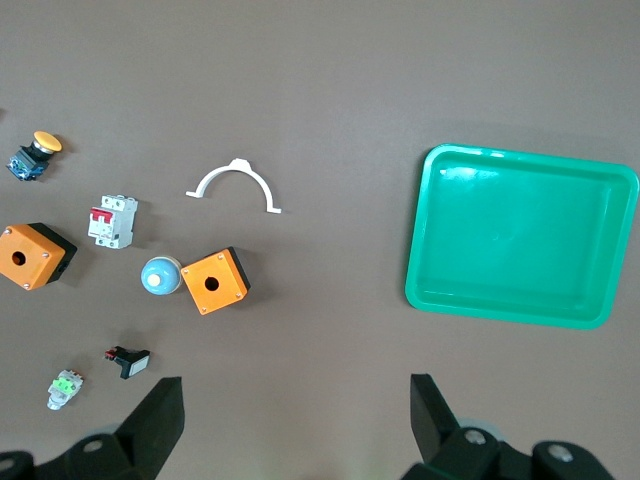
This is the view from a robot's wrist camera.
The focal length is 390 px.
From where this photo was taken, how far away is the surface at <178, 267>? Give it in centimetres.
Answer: 63.3 centimetres
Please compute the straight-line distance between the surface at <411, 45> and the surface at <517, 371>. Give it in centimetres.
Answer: 56.5 centimetres
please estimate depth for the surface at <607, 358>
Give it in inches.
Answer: 25.8 inches
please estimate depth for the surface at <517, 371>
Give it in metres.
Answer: 0.661 metres
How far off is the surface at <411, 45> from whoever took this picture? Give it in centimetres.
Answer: 58.8 centimetres
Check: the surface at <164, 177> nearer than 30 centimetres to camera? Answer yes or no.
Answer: No
